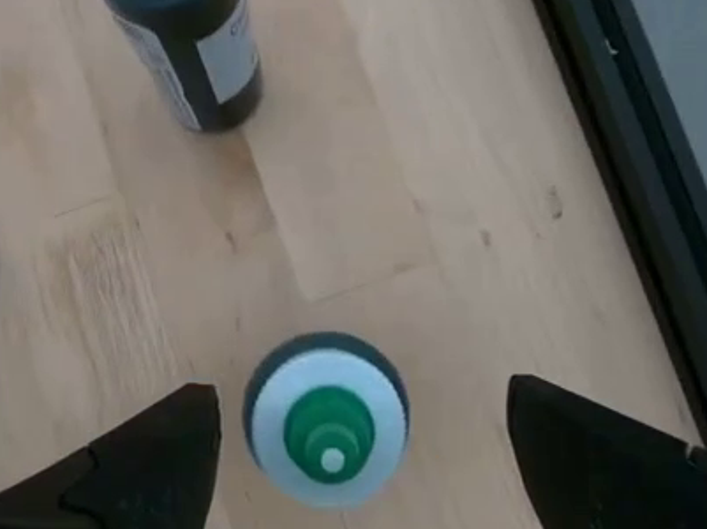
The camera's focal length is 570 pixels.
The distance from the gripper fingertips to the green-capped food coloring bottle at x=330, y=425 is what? 1.9 centimetres.
